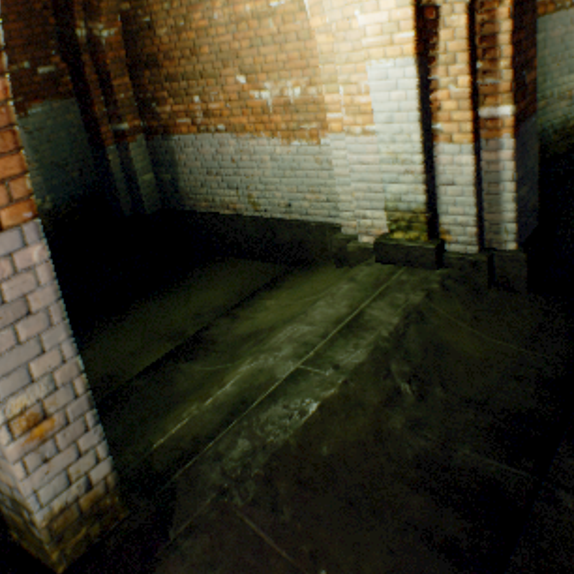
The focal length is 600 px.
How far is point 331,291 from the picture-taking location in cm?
546

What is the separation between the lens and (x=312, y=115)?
6.32 metres

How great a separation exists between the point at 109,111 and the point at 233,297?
317 centimetres

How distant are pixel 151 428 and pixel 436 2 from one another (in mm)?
3901

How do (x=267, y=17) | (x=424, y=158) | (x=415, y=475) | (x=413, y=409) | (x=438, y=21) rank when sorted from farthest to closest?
(x=267, y=17) → (x=424, y=158) → (x=438, y=21) → (x=413, y=409) → (x=415, y=475)

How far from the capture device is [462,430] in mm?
4019

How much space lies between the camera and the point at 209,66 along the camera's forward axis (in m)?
6.86

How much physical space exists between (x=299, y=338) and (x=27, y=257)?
2711 mm

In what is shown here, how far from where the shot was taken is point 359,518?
345 centimetres

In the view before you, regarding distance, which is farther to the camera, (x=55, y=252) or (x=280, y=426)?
(x=55, y=252)

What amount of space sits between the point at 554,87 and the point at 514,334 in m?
3.60

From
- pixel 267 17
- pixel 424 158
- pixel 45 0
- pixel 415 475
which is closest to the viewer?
pixel 415 475

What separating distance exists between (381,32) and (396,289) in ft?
7.12

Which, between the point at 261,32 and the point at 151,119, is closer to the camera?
the point at 261,32

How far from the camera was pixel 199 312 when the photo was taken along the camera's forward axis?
6.61 m

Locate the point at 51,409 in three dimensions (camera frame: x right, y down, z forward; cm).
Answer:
(-102, 52, 261)

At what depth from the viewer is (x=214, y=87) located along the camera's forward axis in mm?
6945

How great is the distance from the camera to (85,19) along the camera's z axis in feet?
23.8

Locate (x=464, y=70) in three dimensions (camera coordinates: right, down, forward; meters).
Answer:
(1.42, -1.76, 4.76)

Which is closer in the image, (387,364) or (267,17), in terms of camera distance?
(387,364)

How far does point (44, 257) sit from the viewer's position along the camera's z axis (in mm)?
2452

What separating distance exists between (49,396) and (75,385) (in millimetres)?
129

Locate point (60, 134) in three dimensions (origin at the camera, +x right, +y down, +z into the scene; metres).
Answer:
(-3.01, -2.05, 7.81)
